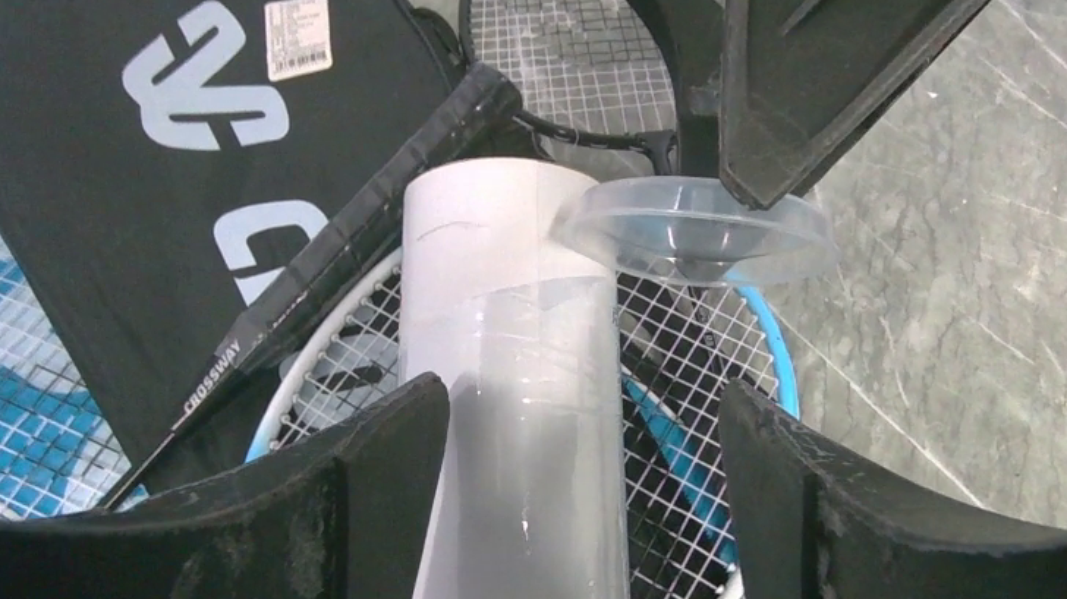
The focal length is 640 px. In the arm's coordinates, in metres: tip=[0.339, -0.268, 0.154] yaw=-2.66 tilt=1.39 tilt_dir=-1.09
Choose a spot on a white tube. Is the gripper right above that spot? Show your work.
White tube: at (507, 299)
Going straight down, the gripper lands at: (581, 410)
Gap right in the image ≈ -0.020 m
Gap up in the image ≈ 0.025 m
Image right, in the arm's axes = (cos(yaw), sin(yaw)) = (cos(-2.66), sin(-2.66)) = (-0.886, -0.463)
Image up, in the arm's axes = (-sin(yaw), cos(yaw)) = (0.463, -0.886)
Move = gap right × image right + gap up × image up = -0.020 × (-0.886, -0.463) + 0.025 × (0.463, -0.886) = (0.029, -0.013) m
Target = tip + move = (0.339, -0.268) + (0.029, -0.013) = (0.368, -0.281) m
Distance to move = √(0.029² + (-0.013)²) = 0.032 m
Lined up (within 0.02 m)? 0.032 ≥ 0.02, so no
